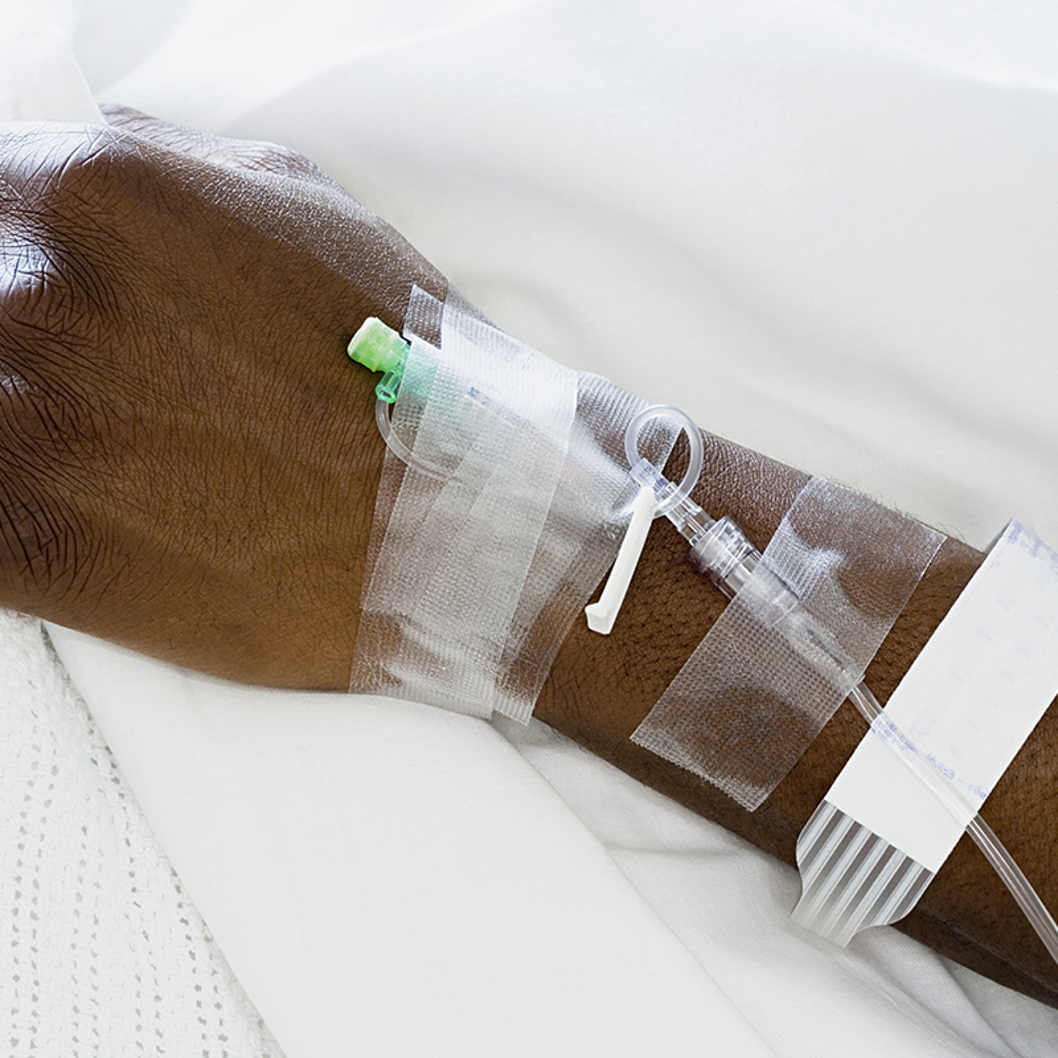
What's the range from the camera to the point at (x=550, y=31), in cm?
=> approximately 37 centimetres
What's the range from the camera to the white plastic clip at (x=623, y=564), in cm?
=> approximately 30 centimetres
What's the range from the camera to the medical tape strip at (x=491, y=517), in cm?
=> approximately 31 centimetres
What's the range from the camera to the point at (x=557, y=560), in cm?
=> approximately 31 centimetres
